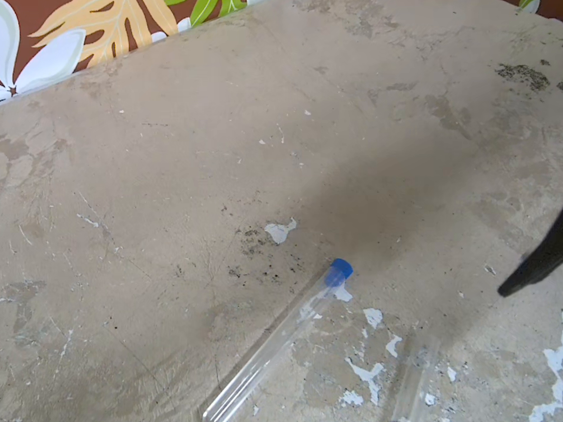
Estimate depth: the spot at pixel (265, 377). Answer in centimeters. Just the number. Answer: 27.9
How far is the spot at pixel (452, 142) from me, looking through this camera? Answer in centimeters. Just the number. Answer: 46.8
Check which of the spot at pixel (535, 257) and the spot at pixel (410, 55) is farther from the camera. Answer: spot at pixel (410, 55)
